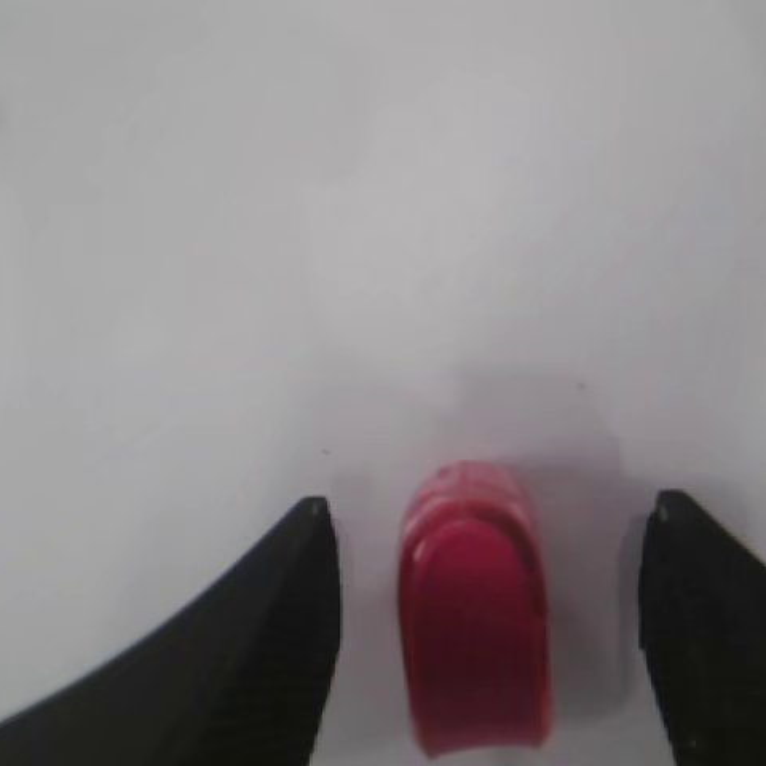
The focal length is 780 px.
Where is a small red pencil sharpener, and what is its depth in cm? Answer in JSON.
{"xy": [471, 575], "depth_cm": 10.1}
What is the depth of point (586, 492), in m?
0.137
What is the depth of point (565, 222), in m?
0.140
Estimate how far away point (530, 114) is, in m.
0.141
